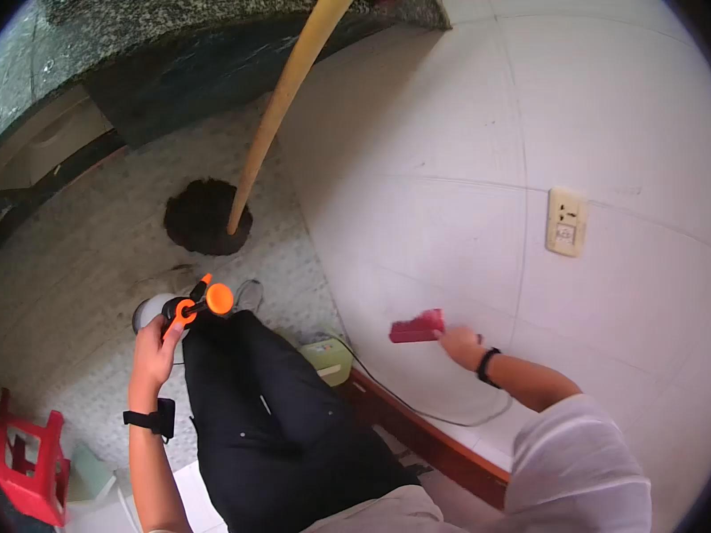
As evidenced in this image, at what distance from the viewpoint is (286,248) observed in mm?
1083

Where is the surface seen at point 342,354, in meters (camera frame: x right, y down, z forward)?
(-0.051, 0.365, 1.093)

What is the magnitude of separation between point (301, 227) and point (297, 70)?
86.3cm

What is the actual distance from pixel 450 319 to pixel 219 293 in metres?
0.584

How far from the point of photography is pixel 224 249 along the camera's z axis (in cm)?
86.1

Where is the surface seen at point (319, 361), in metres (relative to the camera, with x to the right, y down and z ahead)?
(-0.147, 0.391, 1.066)

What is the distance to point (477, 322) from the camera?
63.1 cm

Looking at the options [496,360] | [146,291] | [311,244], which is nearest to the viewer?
[496,360]

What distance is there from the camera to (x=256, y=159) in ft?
1.435

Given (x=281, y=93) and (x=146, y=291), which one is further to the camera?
(x=146, y=291)

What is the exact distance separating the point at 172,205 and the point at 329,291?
0.777 metres

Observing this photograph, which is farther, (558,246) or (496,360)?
(496,360)

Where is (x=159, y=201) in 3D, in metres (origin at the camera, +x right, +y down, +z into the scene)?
(-0.637, -0.219, 0.705)

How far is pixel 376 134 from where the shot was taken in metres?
0.597

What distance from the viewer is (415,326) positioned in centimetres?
78.8

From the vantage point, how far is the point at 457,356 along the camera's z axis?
0.582 metres

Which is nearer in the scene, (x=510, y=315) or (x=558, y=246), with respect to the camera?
(x=558, y=246)

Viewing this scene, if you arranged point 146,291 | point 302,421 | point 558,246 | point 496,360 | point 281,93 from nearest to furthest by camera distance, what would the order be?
point 281,93 < point 558,246 < point 496,360 < point 302,421 < point 146,291

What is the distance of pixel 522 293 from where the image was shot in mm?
487

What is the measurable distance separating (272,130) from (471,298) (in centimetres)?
55.0

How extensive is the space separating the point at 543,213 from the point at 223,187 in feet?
2.872

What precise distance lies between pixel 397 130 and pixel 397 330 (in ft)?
1.925

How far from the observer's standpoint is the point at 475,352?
0.550m
